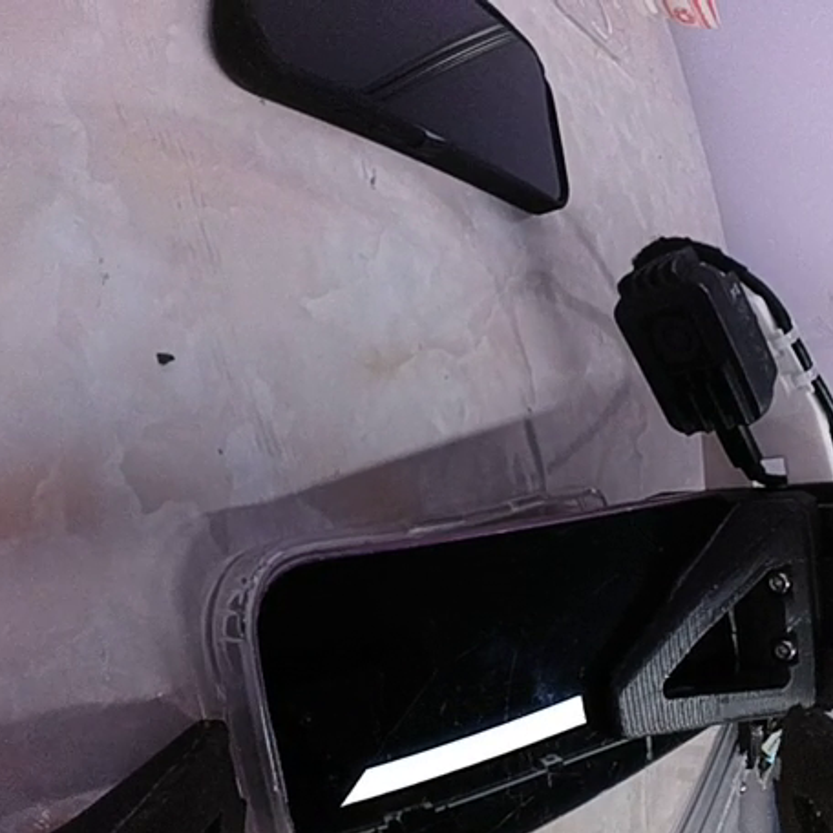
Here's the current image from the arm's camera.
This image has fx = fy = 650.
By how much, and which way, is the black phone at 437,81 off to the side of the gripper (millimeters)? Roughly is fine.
18mm to the left
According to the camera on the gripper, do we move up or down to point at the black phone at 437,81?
up
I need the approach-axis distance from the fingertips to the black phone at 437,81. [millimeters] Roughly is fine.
126mm
